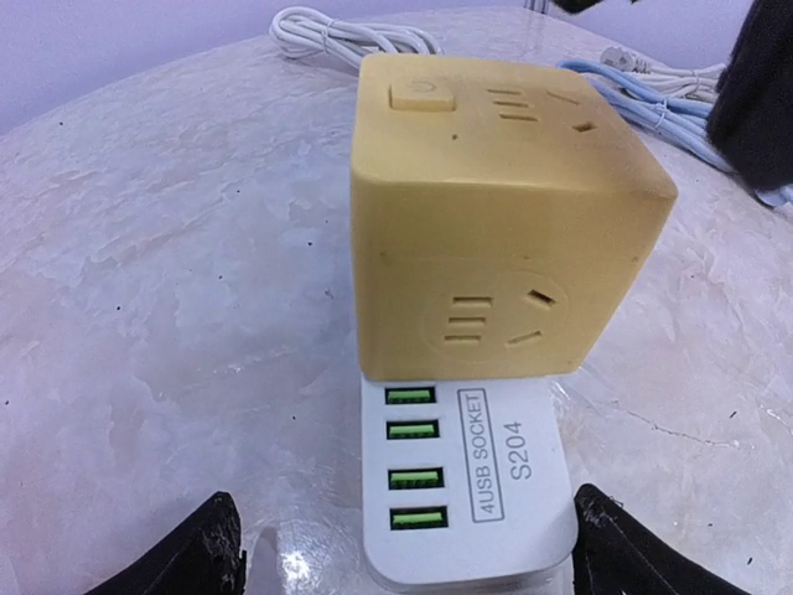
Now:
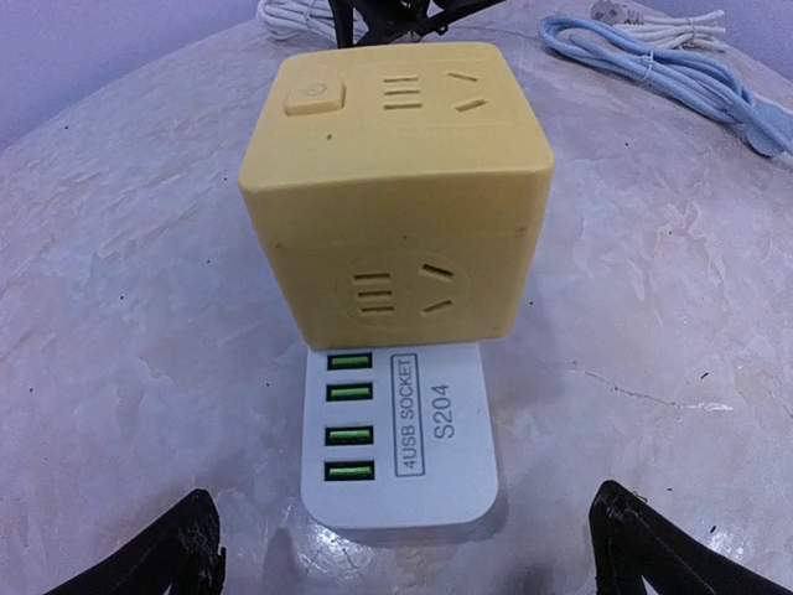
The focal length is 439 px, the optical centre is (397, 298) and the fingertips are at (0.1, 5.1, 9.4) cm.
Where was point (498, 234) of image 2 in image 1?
[612, 262]
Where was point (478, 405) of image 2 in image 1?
[553, 444]
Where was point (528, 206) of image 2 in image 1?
[649, 234]
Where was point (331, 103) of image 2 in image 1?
[445, 102]
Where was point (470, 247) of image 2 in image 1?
[582, 273]
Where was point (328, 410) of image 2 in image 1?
[390, 449]
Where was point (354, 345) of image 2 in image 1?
[418, 377]
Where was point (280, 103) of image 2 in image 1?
[383, 96]
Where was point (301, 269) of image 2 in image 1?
[397, 284]
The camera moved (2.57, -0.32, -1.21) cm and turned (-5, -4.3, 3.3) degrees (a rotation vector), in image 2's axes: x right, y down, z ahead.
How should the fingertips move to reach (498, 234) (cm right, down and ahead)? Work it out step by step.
In image 1: (612, 262)
Lens distortion: too large to triangulate
Depth by eye ≈ 8.3 cm
Right of the camera = (x - centre x) × depth / focal length = (498 - 397) × 8.3 / 439 = 1.9 cm
Down from the camera = (y - centre y) × depth / focal length = (234 - 298) × 8.3 / 439 = -1.2 cm
From the fingertips = (right, down, depth) - fingertips = (1.9, -1.2, 8.3) - (0.1, 5.1, 9.4) = (1.8, -6.3, -1.1) cm
Would closing now pinch that exact spot? no
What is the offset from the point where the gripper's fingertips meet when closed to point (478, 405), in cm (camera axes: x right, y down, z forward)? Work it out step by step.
In image 1: (553, 444)
Lens distortion: too large to triangulate
Depth by eye ≈ 10.9 cm
Right of the camera ≈ 2.1 cm
Down from the camera ≈ 2.8 cm
From the fingertips = (right, down, depth) - fingertips = (2.1, 2.8, 10.9) - (0.1, 5.1, 9.4) = (2.0, -2.3, 1.5) cm
Would closing now pinch that exact spot? no
